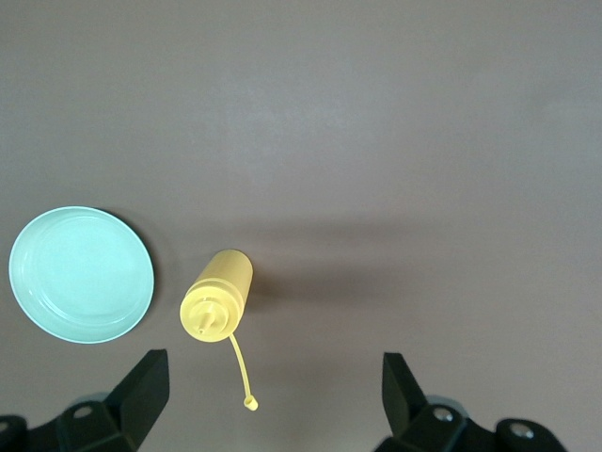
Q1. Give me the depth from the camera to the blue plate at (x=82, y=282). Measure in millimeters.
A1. About 525 mm from the camera.

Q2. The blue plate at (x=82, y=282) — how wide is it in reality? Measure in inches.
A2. Roughly 7.8 in.

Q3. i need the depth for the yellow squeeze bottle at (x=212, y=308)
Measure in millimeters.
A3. Estimated at 368 mm.

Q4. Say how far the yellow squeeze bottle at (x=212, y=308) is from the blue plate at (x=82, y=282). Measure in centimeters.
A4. Roughly 27.8 cm.

